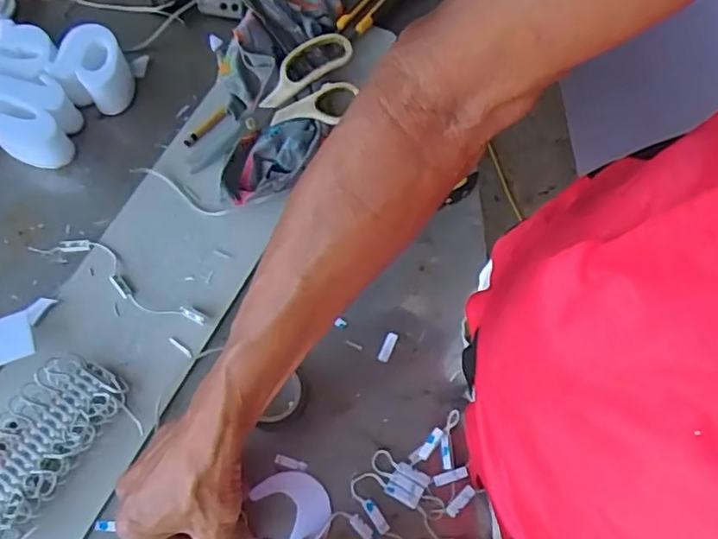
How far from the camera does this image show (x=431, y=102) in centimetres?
30.0

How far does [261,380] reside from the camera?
36.0 centimetres

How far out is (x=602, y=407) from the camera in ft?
0.891

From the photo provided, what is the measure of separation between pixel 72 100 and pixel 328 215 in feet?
1.361

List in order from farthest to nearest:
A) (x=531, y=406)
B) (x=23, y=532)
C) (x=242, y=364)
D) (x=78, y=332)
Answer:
1. (x=78, y=332)
2. (x=23, y=532)
3. (x=242, y=364)
4. (x=531, y=406)

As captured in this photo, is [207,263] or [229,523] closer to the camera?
[229,523]

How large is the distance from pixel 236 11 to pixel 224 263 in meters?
0.286

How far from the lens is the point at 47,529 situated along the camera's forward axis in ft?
1.475

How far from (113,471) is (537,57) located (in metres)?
0.417

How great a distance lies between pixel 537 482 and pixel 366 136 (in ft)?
0.637

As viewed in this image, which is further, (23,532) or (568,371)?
(23,532)

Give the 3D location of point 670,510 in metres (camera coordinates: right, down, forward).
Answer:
(0.128, 0.098, 0.252)

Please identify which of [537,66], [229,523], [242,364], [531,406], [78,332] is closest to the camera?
[537,66]

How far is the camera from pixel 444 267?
0.546 metres

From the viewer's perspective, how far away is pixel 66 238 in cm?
55.6

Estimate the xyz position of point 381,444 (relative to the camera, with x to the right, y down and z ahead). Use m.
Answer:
(0.017, 0.137, 0.482)

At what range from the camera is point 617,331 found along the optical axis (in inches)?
10.54

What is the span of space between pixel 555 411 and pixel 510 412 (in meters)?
0.039

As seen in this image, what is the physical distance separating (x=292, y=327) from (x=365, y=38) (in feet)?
1.284

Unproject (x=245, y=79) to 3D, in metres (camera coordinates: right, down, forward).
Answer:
(-0.108, -0.179, 0.583)

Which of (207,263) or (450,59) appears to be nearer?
(450,59)

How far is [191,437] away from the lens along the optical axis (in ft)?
1.206

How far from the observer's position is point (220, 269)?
54.3 centimetres
